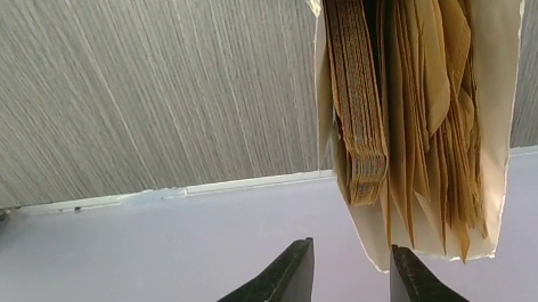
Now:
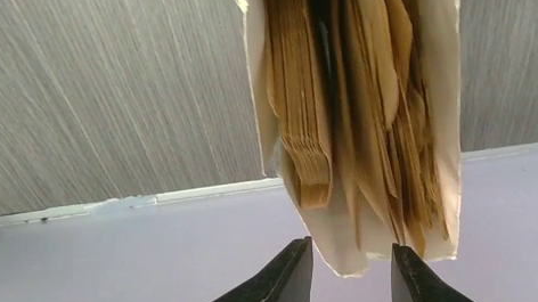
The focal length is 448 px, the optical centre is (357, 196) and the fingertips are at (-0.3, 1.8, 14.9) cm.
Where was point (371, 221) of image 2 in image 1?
[416, 219]
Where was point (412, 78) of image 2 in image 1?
[463, 80]
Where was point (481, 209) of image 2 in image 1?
[508, 207]
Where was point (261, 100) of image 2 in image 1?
[321, 100]
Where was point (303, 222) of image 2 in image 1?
[350, 217]
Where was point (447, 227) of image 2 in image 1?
[486, 226]
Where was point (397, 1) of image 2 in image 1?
[455, 7]
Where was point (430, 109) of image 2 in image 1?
[478, 111]
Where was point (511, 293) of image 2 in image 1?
out of view
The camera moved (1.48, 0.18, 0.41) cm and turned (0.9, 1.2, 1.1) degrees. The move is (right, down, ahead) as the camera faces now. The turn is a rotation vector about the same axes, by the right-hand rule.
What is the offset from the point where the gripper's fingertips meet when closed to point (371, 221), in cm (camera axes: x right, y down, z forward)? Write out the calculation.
Match in image 1: (416, 219)
Lens distortion: small
Without the rotation = (416, 219) rotated by (-0.9, -1.2, -1.1) degrees = (407, 225)
Parallax in x = 407 - 371 = 36 px
Pixels from centre = 407 - 357 = 50 px
Depth = (focal length * move right - pixels from centre * move ahead) / parallax = (448 * 1.48 - 50 * 0.41) / 36 = (663.04 - 20.5) / 36 = 642.54 / 36 = 17.8 cm
Right of the camera = (x - centre x) * depth / focal length = (371 - 357) * 17.8 / 448 = 0.6 cm
Down from the camera = (y - centre y) * depth / focal length = (221 - 196) * 17.8 / 448 = 1.0 cm
From the fingertips = (right, down, depth) - fingertips = (0.6, 1.0, 17.8) - (-0.3, 1.8, 14.9) = (0.9, -0.8, 2.9) cm
Would the fingertips close on that exact spot? no
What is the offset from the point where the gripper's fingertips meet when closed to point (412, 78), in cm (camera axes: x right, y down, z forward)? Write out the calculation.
Match in image 1: (463, 80)
Lens distortion: small
Without the rotation = (463, 80) rotated by (-0.9, -1.2, -1.1) degrees = (451, 86)
Parallax in x = 451 - 412 = 39 px
Pixels from centre = 451 - 357 = 94 px
Depth = (focal length * move right - pixels from centre * move ahead) / parallax = (448 * 1.48 - 94 * 0.41) / 39 = (663.04 - 38.54) / 39 = 624.5 / 39 = 16.0 cm
Right of the camera = (x - centre x) * depth / focal length = (412 - 357) * 16.0 / 448 = 2.0 cm
Down from the camera = (y - centre y) * depth / focal length = (78 - 196) * 16.0 / 448 = -4.2 cm
From the fingertips = (right, down, depth) - fingertips = (2.0, -4.2, 16.0) - (-0.3, 1.8, 14.9) = (2.3, -6.0, 1.1) cm
Would the fingertips close on that exact spot? no
